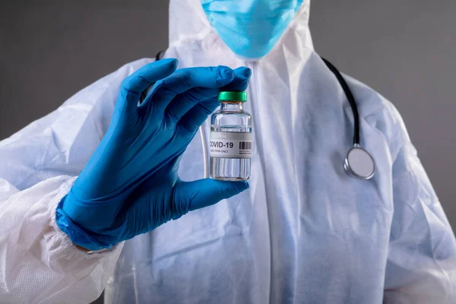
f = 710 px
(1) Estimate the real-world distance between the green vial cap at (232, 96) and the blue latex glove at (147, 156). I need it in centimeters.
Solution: 9 cm.
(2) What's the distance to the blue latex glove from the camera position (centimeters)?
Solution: 56 cm.
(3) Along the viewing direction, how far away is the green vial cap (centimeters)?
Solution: 52 cm.
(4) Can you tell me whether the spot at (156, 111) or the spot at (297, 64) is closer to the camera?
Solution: The spot at (156, 111).
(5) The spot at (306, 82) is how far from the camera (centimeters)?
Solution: 70 cm.
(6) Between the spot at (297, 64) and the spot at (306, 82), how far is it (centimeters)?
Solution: 2 cm.
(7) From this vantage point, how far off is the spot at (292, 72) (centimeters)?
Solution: 69 cm.
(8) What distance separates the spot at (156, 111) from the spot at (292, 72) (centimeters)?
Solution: 20 cm.
